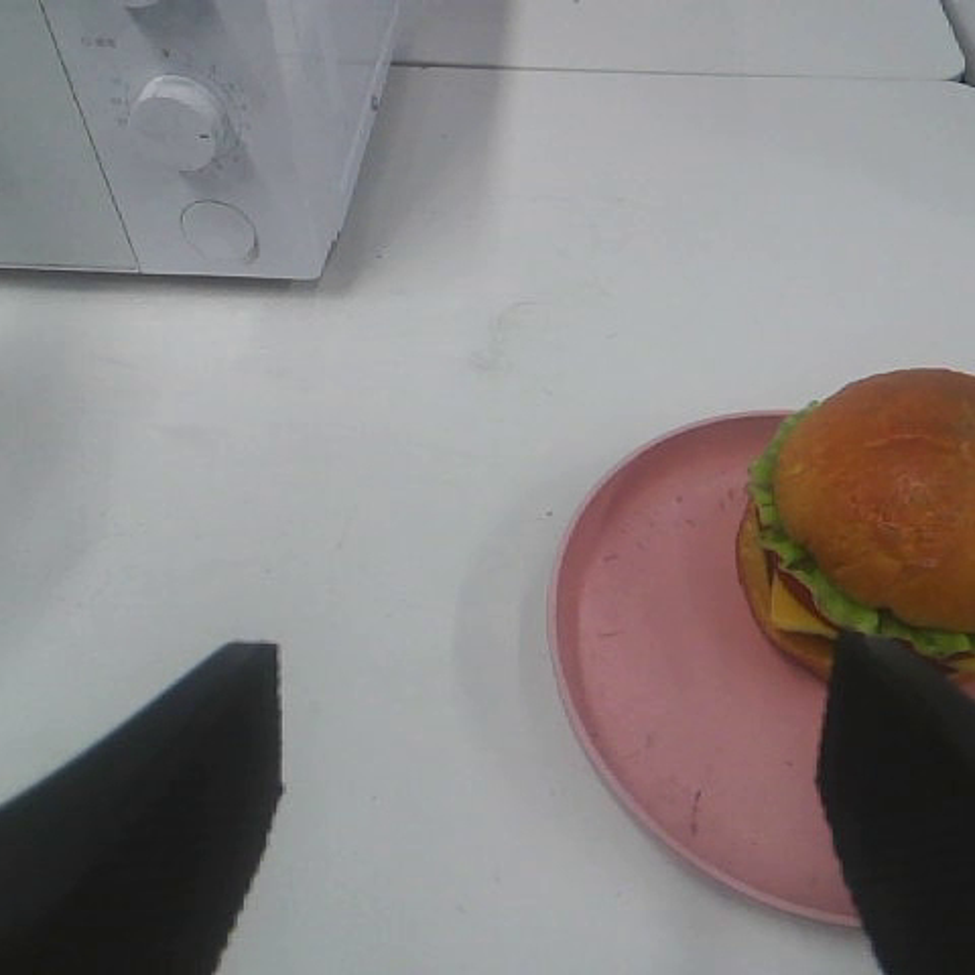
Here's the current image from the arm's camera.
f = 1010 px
Left/right direction to push the pink plate near (x=695, y=720) to the burger: right.
The pink plate near (x=695, y=720), when compared with the round button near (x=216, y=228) in the photo, sits on the right.
The depth of the burger relative to the round button, from the camera's perspective: closer.
Sliding the burger over to the pink plate near (x=695, y=720) would move it in the image in this vertical direction: down.
the on-screen vertical direction for getting the pink plate near (x=695, y=720) to the round button is up
